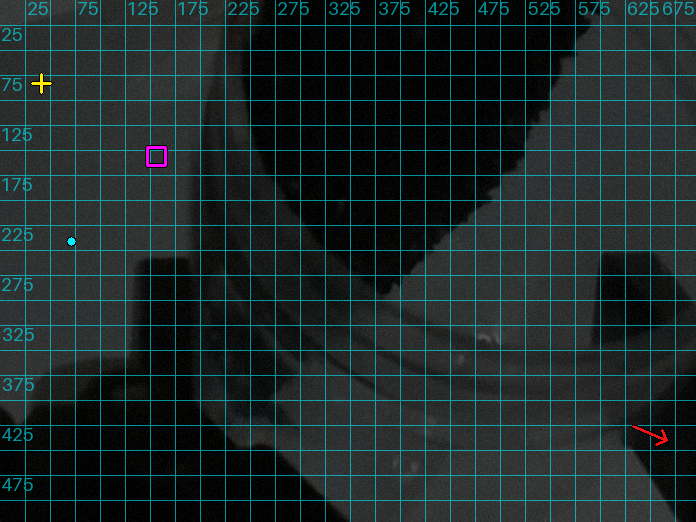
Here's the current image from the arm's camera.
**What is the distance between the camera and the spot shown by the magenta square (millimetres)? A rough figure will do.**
1040 mm

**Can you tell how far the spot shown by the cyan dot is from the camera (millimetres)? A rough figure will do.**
1046 mm

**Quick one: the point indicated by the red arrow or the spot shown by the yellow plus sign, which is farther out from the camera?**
The spot shown by the yellow plus sign

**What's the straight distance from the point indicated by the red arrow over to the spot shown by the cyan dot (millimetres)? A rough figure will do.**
907 mm

